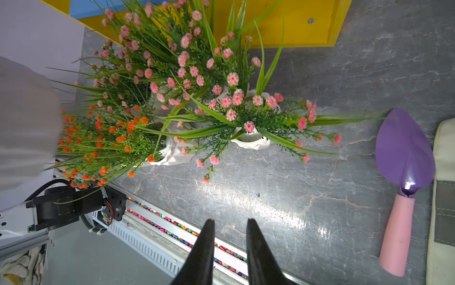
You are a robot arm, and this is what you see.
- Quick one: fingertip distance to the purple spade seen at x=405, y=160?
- approx 0.258 metres
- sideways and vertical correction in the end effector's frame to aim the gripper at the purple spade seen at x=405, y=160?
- right by 0.229 metres, down by 0.030 metres
